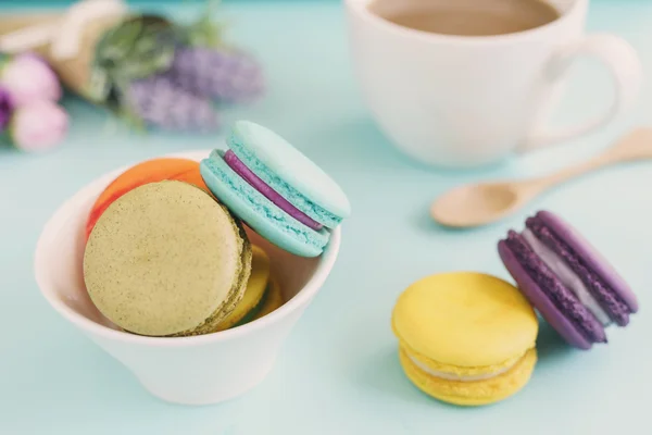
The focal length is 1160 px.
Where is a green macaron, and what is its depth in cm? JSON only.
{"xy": [166, 261], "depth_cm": 32.7}
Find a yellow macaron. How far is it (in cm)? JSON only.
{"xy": [465, 337], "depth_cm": 34.6}
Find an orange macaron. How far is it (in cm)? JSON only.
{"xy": [143, 178], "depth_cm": 35.7}
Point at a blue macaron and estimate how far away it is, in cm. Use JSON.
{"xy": [275, 189], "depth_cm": 33.7}
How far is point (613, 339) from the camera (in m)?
0.376
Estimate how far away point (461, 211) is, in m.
0.433
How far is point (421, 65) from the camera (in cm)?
42.3
